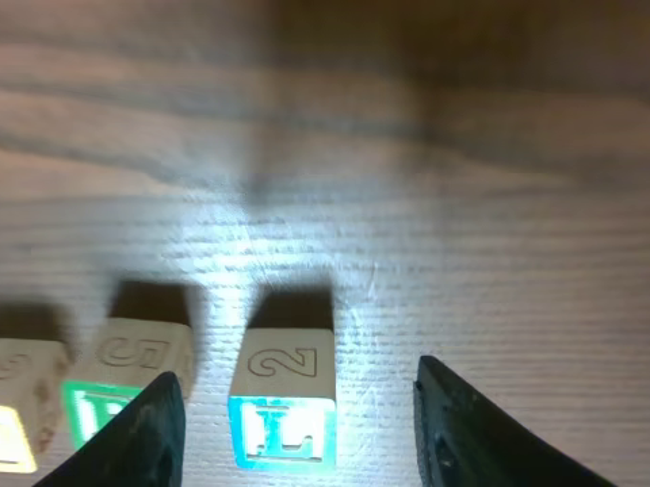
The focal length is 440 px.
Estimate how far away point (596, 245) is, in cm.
12.5
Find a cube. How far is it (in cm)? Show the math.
Location: (283, 386)
Edge pixels: (229, 400), (335, 400)
Size in pixels = 335 - 229 = 106 px
Actual size: about 2.9 cm
Distance from the camera = focal length * actual size / size in pixels = 440 * 2.9 / 106 = 12.0 cm
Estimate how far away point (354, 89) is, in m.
0.112
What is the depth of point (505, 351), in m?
0.143
